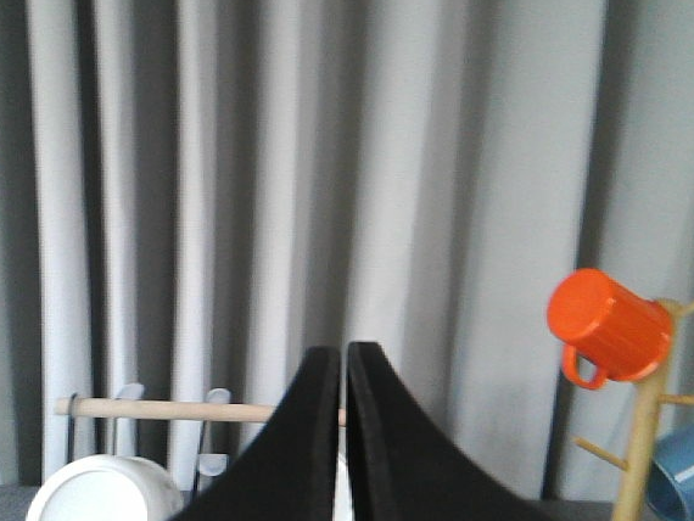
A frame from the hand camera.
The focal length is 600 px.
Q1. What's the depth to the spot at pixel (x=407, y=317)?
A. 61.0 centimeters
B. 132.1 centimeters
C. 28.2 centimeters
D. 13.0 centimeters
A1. A. 61.0 centimeters

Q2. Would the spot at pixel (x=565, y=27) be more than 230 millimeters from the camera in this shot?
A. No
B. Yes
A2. B. Yes

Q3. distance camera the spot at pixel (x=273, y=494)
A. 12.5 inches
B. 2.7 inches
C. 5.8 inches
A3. B. 2.7 inches

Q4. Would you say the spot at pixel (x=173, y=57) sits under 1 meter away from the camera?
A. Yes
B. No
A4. A. Yes

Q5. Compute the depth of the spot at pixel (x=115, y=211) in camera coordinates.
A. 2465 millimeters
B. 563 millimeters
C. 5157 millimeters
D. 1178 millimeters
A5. B. 563 millimeters

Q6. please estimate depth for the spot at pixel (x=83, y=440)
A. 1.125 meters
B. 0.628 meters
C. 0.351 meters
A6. B. 0.628 meters

